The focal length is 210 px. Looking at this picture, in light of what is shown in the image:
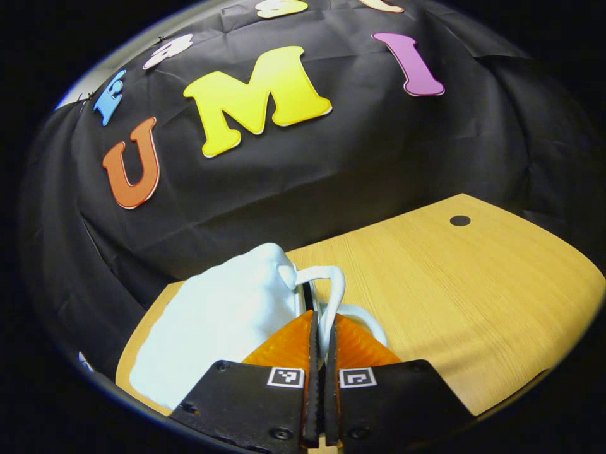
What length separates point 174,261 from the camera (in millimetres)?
575

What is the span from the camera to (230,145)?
1.409 feet

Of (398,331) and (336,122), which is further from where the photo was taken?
(336,122)

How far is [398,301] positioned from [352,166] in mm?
348

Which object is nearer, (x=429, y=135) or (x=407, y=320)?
(x=407, y=320)

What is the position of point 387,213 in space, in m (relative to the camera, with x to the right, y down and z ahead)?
(0.226, -0.042, 0.504)

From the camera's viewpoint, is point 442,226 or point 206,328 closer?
point 206,328

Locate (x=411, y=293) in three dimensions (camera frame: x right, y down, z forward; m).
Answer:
(0.167, 0.119, 0.266)

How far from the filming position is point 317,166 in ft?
1.468

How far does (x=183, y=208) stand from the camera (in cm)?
50.3

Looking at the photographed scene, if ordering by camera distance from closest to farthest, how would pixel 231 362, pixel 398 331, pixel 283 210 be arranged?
1. pixel 231 362
2. pixel 398 331
3. pixel 283 210

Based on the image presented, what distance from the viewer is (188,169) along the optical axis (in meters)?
0.461

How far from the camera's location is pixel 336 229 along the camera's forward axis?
0.524 metres

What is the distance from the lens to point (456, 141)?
40.6 cm

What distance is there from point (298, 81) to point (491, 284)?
60.6 centimetres

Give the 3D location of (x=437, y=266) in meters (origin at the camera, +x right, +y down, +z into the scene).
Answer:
(0.231, 0.078, 0.289)

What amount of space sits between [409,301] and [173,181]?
0.634m

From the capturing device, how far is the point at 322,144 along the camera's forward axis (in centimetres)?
42.6

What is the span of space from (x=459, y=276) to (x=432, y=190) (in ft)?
1.087

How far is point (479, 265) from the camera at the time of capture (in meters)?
0.238

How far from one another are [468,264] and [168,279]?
88.1cm

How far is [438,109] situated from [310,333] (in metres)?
0.627

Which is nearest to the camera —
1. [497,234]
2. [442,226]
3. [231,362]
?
[231,362]
